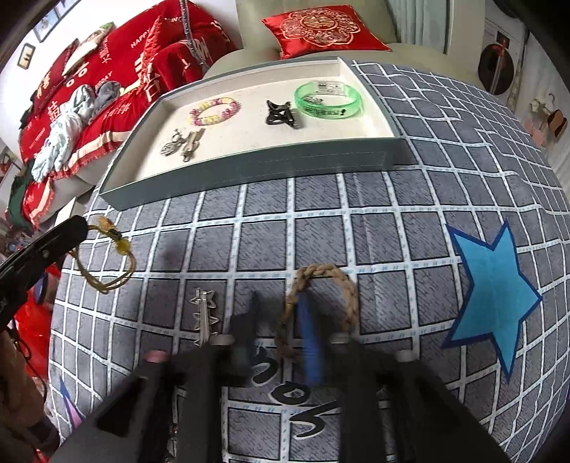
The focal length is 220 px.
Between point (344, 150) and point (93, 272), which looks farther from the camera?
point (93, 272)

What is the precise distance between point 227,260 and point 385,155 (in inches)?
5.52

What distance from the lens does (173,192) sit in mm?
182

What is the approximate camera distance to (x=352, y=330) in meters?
0.116

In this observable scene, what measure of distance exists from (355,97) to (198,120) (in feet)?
0.617

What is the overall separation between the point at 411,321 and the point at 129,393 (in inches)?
5.69

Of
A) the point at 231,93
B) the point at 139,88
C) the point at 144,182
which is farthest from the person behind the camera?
the point at 139,88

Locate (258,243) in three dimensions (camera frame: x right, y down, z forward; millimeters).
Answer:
(-14, 0, 151)

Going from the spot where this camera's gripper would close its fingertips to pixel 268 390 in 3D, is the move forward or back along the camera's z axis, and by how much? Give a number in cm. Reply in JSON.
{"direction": "back", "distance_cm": 2.0}

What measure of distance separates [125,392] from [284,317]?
9.7 centimetres

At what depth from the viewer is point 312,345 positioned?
7.9 centimetres

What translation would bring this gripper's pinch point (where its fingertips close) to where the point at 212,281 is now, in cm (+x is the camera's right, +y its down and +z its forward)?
(-4.7, -1.1, 1.6)

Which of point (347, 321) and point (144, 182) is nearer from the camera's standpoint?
point (347, 321)

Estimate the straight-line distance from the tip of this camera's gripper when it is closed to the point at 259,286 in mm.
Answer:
18

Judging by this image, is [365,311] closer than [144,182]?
Yes

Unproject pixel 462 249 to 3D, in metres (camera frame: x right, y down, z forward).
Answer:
(0.135, 0.004, 0.119)

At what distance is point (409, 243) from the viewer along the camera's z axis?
0.428ft

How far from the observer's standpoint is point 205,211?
0.172 m

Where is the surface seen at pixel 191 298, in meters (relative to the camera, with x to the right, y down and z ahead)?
(-0.061, 0.039, 0.142)

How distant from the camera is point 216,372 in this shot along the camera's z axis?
64 millimetres

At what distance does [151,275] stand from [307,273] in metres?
0.124

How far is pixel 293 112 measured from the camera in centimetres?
20.7

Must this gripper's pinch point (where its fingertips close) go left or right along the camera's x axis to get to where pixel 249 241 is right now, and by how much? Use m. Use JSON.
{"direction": "left", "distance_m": 0.022}

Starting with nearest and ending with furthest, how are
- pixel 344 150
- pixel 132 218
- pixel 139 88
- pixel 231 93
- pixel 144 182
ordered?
pixel 344 150
pixel 144 182
pixel 132 218
pixel 231 93
pixel 139 88

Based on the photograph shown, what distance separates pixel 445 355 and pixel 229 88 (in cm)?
39.1

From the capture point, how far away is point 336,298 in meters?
0.126

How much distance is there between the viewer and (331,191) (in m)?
0.159
